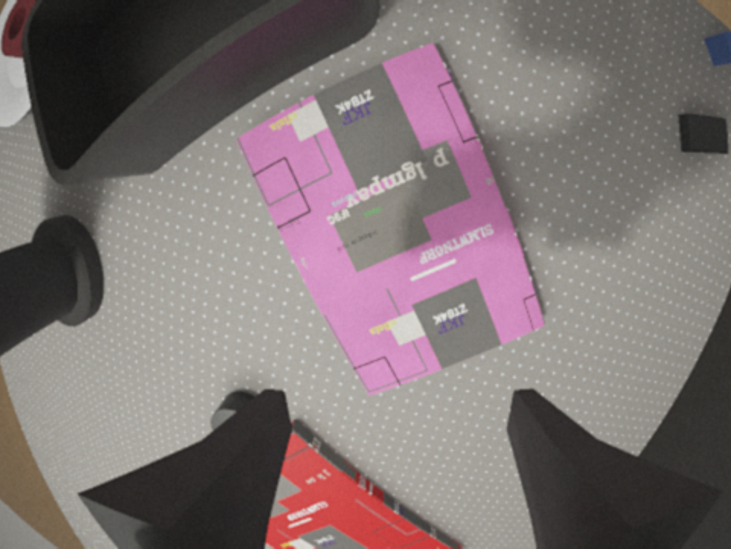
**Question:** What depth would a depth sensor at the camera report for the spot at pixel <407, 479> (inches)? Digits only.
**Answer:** 10.3

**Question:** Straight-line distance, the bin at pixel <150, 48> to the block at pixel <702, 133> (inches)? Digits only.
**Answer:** 14.6

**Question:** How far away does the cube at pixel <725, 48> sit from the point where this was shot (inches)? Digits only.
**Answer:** 4.8

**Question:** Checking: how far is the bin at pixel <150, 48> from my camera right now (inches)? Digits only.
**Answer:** 7.1

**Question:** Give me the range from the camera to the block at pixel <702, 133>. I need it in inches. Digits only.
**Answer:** 5.8

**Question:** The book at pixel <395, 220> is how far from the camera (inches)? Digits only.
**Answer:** 7.5

